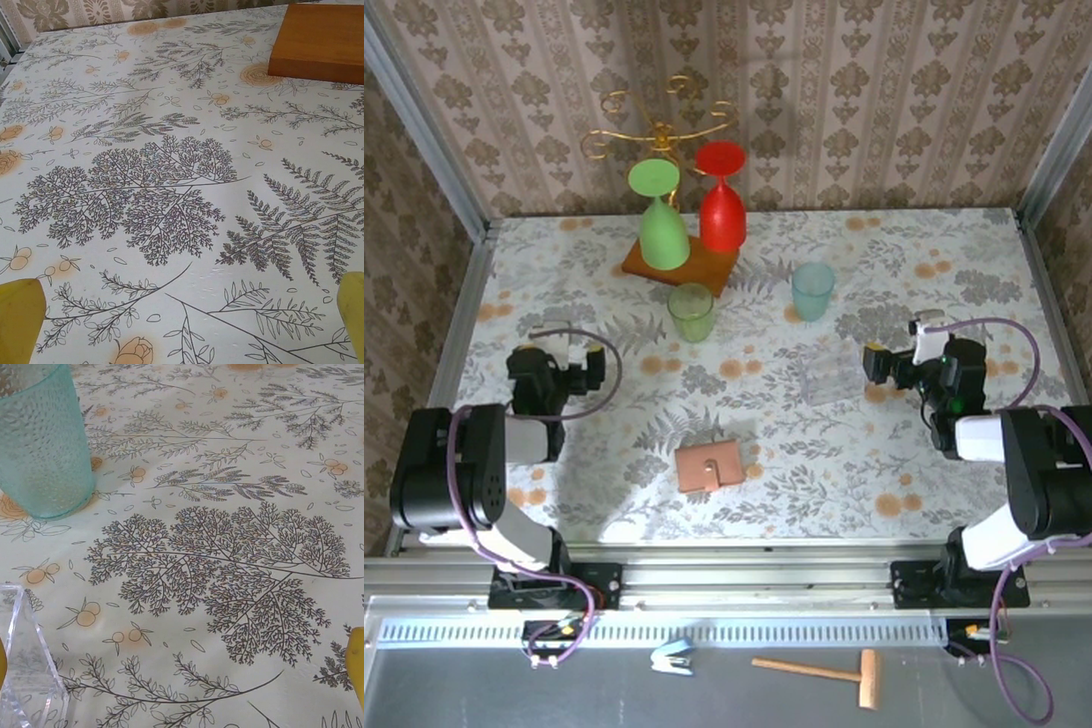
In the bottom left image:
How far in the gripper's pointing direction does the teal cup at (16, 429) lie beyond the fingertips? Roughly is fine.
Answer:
4 inches.
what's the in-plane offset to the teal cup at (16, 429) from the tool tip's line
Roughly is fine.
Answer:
Left 3 inches, then up 1 inch.
